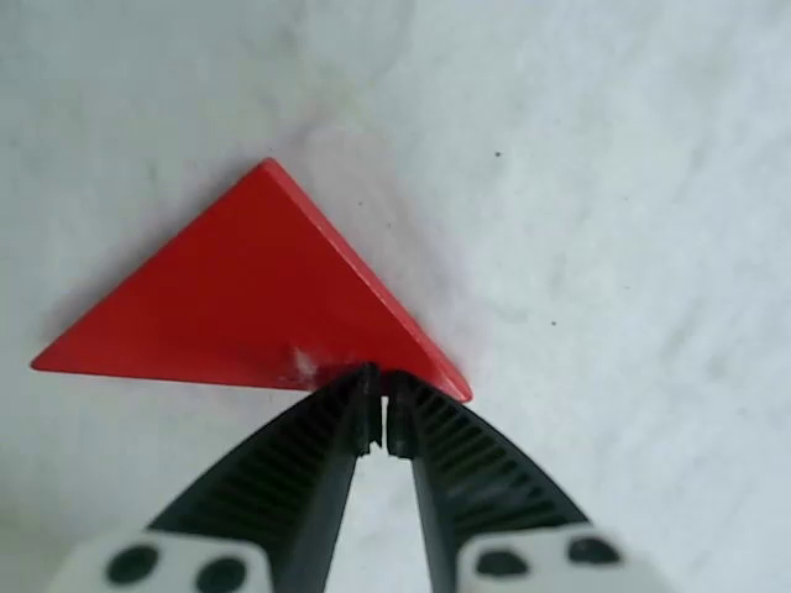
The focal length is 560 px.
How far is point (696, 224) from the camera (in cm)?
12.2
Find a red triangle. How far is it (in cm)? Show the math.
Pixel: (247, 298)
Opposite edges: (251, 385), (267, 160)
Apparent span = √((267 - 251)² + (385 - 160)²) = 226 px
Physical span ≈ 4.8 cm
Depth = focal length × physical span / apparent span = 560 × 4.8 / 226 = 11.9 cm
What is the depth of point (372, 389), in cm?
11.5
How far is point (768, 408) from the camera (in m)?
0.137
